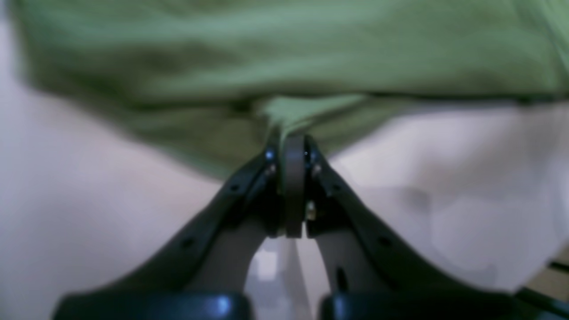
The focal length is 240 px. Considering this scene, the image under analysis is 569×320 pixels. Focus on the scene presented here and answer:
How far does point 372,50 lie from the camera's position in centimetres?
14.1

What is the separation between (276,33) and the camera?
13.4 cm

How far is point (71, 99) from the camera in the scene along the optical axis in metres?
0.137

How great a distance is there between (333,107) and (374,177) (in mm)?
51

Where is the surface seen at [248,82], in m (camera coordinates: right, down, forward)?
(-0.022, -0.043, 0.130)

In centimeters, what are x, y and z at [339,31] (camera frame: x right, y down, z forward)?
(2.9, -7.6, 13.9)

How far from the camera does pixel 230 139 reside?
5.26 inches

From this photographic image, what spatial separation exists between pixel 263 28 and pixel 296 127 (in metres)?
0.059

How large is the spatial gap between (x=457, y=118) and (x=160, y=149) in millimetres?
183

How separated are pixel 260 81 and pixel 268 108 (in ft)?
0.049

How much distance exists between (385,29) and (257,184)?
4.85 inches

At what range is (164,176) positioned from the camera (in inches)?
5.64

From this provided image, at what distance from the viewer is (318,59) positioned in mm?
137

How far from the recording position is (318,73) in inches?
5.31

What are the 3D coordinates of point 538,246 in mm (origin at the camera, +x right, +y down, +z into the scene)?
(163, 55, 154)

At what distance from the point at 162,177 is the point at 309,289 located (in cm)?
11.2

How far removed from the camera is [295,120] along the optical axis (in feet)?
0.426

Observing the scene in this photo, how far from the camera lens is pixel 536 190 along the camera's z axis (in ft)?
0.506
